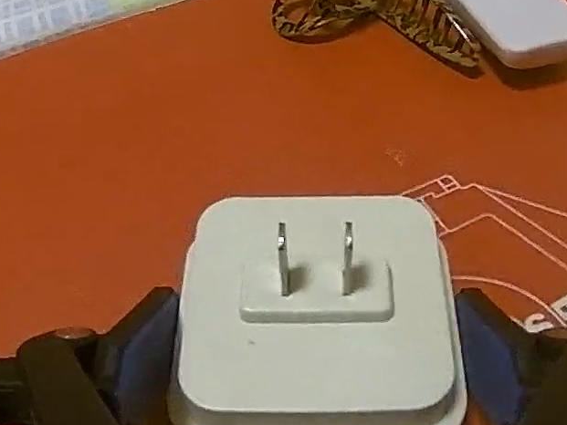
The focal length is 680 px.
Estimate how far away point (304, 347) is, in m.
0.125
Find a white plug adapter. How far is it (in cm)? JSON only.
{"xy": [315, 343], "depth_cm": 12.6}
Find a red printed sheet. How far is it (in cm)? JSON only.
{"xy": [18, 179], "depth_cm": 20.1}
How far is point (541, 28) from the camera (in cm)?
22.9
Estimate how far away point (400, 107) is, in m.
0.227
